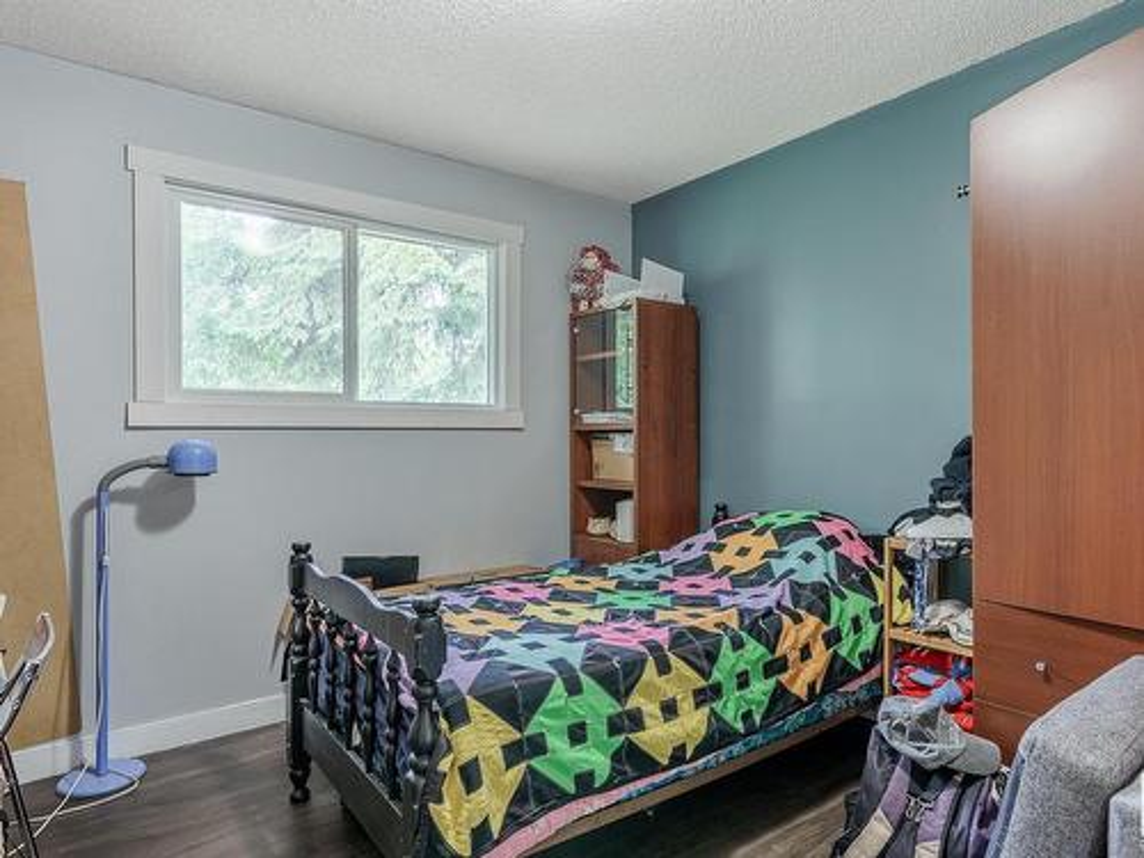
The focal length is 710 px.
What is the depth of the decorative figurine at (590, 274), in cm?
384.0
